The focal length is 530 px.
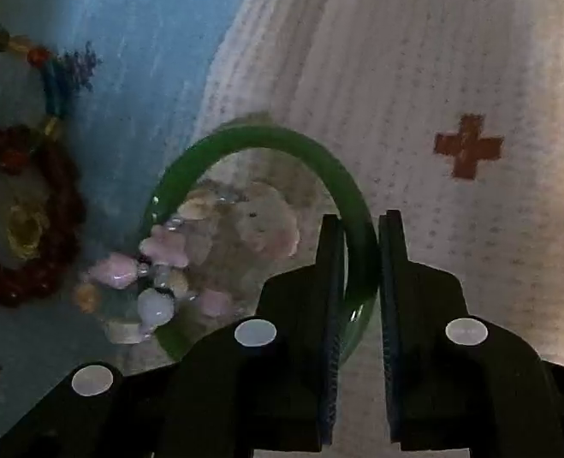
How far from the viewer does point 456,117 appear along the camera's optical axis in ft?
0.486

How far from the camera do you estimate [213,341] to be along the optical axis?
0.085 meters

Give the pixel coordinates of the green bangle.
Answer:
(234, 147)

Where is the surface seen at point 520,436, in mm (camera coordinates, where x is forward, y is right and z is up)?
(61, 29, -29)

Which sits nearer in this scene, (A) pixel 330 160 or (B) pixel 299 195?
(A) pixel 330 160

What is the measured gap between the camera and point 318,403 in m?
0.077

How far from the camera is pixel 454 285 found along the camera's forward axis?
9.7 cm

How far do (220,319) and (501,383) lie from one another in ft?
0.311

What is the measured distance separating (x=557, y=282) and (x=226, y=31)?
0.433ft

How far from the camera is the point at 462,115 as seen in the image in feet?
0.485

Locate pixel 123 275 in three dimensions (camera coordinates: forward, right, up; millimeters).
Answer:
(147, -45, -15)

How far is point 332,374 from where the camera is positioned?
0.085 meters

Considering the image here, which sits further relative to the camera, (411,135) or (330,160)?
(411,135)

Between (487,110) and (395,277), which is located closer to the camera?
(395,277)

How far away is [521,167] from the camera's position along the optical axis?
14.2 centimetres

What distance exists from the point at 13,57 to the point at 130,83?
6.1 cm

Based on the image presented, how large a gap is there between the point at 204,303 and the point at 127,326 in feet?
0.090

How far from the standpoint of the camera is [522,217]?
0.140m
